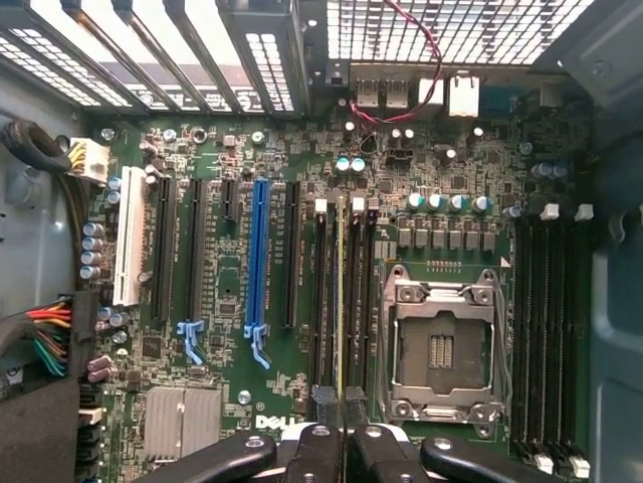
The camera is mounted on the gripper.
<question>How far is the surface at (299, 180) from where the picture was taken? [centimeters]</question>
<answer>roughly 25.6 cm</answer>
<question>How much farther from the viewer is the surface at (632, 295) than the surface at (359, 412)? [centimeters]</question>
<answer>roughly 9.7 cm</answer>
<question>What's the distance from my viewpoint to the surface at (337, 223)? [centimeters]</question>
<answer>roughly 25.0 cm</answer>
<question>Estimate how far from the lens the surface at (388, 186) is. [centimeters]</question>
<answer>roughly 25.3 cm</answer>
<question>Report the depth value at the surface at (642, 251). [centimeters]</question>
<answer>roughly 21.2 cm</answer>
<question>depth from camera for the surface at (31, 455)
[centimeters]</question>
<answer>roughly 19.4 cm</answer>
